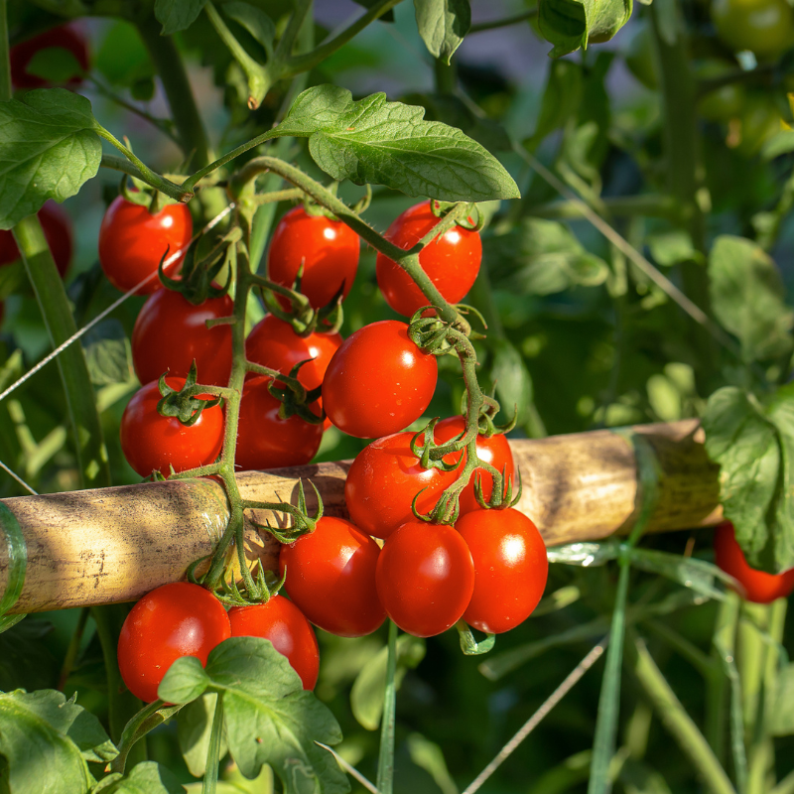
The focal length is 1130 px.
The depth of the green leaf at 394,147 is 0.31 metres.
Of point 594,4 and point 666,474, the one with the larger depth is point 666,474.
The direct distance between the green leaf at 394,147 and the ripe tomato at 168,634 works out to 0.15 metres.
